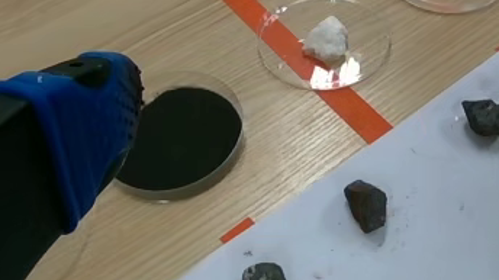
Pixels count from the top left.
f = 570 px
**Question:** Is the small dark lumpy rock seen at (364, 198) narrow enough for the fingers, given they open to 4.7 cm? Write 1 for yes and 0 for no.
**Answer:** 1

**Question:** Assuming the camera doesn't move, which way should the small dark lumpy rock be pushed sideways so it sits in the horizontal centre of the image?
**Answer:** left

